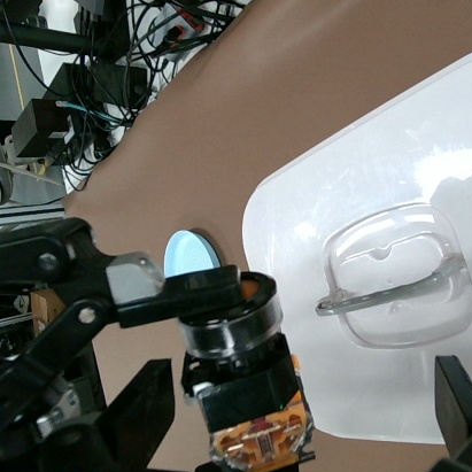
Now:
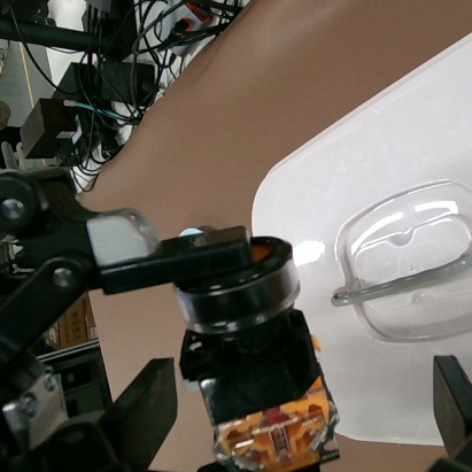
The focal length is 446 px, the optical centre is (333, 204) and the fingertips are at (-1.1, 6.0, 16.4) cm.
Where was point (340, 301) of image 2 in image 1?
[324, 311]
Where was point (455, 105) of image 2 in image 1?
[429, 134]
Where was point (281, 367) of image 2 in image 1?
[266, 384]
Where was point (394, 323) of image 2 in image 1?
[374, 330]
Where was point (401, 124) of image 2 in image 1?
[381, 148]
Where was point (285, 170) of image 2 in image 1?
[274, 183]
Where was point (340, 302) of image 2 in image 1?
[324, 312]
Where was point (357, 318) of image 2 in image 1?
[340, 325]
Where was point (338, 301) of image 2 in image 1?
[322, 311]
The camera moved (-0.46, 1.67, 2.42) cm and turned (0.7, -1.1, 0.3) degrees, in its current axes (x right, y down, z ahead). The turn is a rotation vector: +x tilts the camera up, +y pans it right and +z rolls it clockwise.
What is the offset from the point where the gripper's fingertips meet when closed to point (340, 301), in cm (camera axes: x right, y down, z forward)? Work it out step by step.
In image 1: (324, 311)
Lens distortion: small
With the camera's turn undone = (324, 311) rotated by (-0.7, 1.1, -0.3) degrees = (333, 317)
Parallax in y = 317 - 301 = 16 px
Pixels from centre = 317 - 204 = 113 px
Depth = (focal length * move down - pixels from centre * move ahead) / parallax = (446 * 1.67 - 113 * 2.42) / 16 = (744.82 - 273.46) / 16 = 471.36 / 16 = 29.5 cm
Right of the camera = (x - centre x) * depth / focal length = (340 - 333) * 29.5 / 446 = 0.5 cm
Down from the camera = (y - centre y) * depth / focal length = (301 - 204) * 29.5 / 446 = 6.4 cm
From the fingertips = (right, down, depth) - fingertips = (0.5, 6.4, 29.5) - (-1.1, 6.0, 16.4) = (1.6, 0.4, 13.1) cm
Would the fingertips close on that exact spot? no
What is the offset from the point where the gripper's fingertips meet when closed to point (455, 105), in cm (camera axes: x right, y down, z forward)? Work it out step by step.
In image 1: (429, 134)
Lens distortion: small
With the camera's turn undone = (429, 134) rotated by (-0.7, 1.1, -0.3) degrees = (437, 139)
Parallax in y = 139 - 105 = 34 px
Pixels from centre = 139 - 204 = -65 px
Depth = (focal length * move down - pixels from centre * move ahead) / parallax = (446 * 1.67 - (-65) * 2.42) / 34 = (744.82 - (-157.3)) / 34 = 902.12 / 34 = 26.5 cm
Right of the camera = (x - centre x) * depth / focal length = (455 - 333) * 26.5 / 446 = 7.2 cm
Down from the camera = (y - centre y) * depth / focal length = (105 - 204) * 26.5 / 446 = -5.9 cm
From the fingertips = (right, down, depth) - fingertips = (7.2, -5.9, 26.5) - (-1.1, 6.0, 16.4) = (8.3, -11.9, 10.1) cm
Would the fingertips close on that exact spot? no
